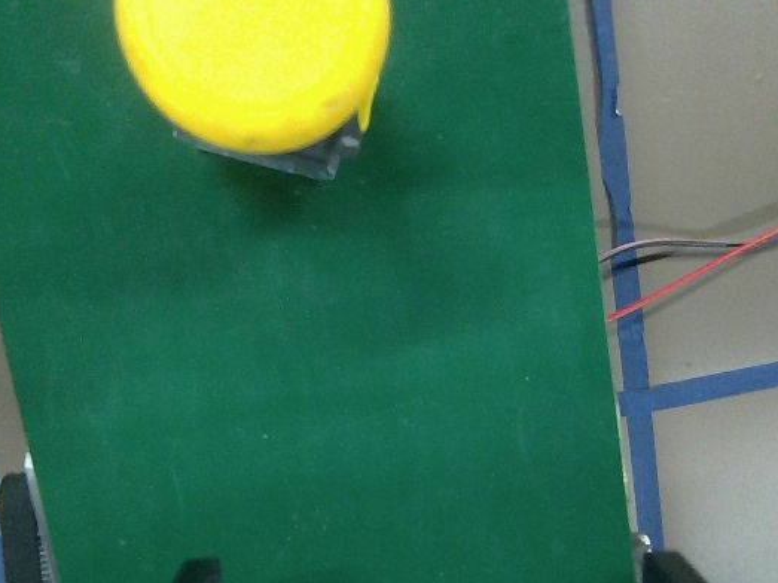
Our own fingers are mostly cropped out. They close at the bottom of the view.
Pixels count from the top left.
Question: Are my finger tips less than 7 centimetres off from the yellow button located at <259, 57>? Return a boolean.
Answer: false

